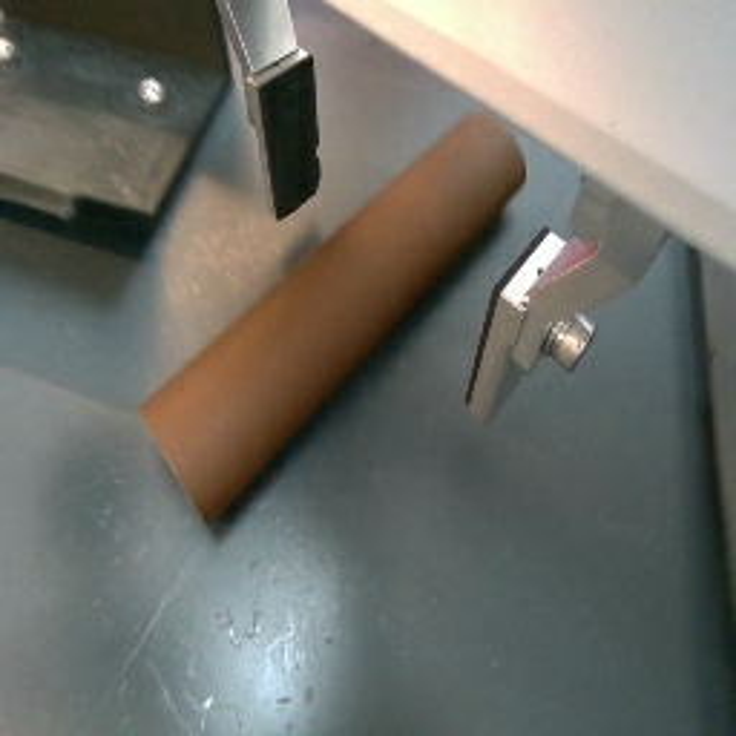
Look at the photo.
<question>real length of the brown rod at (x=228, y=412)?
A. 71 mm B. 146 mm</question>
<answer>B</answer>
